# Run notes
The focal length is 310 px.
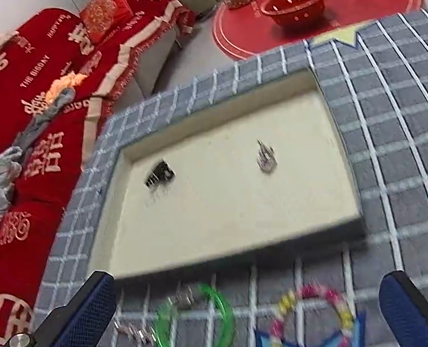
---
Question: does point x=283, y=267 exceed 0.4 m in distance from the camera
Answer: No

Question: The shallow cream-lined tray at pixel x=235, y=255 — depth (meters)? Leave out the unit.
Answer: 0.237

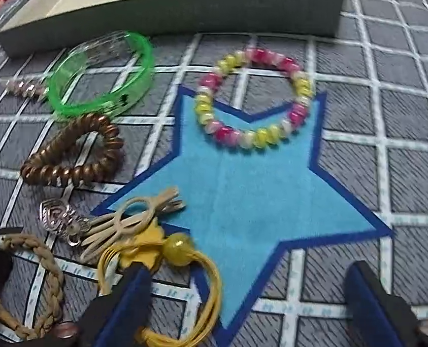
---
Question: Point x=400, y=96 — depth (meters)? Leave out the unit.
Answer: 0.158

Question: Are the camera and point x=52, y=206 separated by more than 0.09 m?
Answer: Yes

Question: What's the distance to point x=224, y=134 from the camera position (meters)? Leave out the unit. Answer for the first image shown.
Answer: 0.384

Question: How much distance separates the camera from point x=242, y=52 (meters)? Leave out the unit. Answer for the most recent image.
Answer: 0.179

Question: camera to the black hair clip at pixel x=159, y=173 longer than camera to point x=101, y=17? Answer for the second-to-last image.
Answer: No

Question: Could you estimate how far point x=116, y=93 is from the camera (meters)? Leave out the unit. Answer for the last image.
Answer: 0.165

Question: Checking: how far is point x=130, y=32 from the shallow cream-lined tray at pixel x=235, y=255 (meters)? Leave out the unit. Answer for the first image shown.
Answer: 1.752

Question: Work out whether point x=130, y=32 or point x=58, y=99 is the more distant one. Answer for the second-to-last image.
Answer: point x=130, y=32

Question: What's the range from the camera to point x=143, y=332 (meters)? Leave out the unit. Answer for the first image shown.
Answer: 0.269

